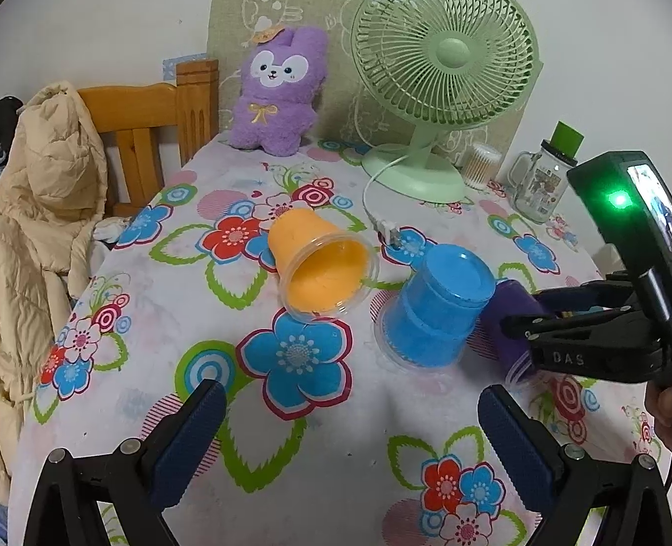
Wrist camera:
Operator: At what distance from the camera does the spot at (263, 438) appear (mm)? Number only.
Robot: 171
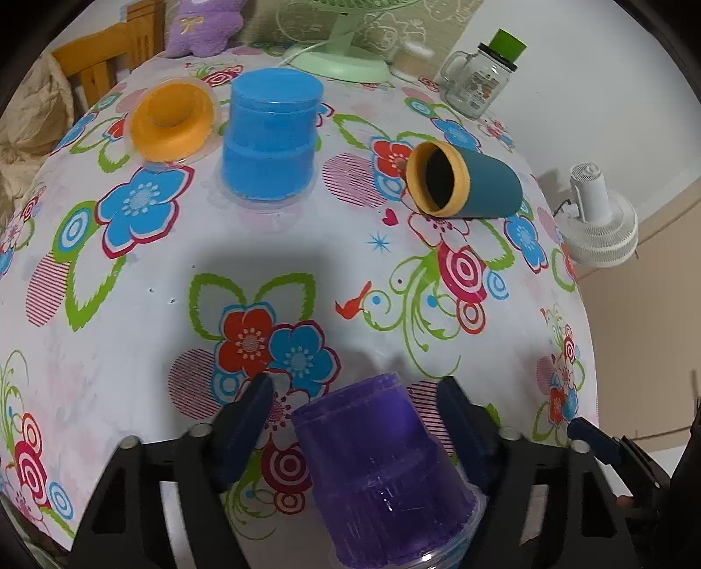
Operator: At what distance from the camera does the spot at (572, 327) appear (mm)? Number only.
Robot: 241
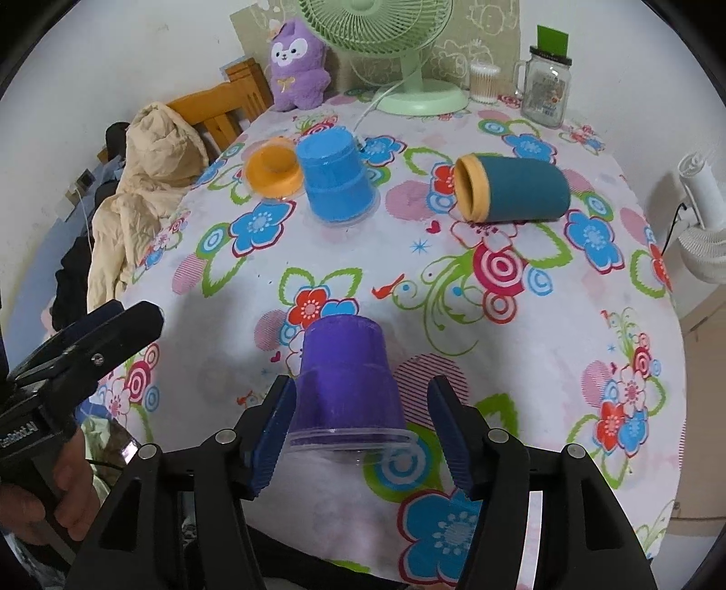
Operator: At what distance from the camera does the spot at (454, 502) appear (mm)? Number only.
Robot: 146
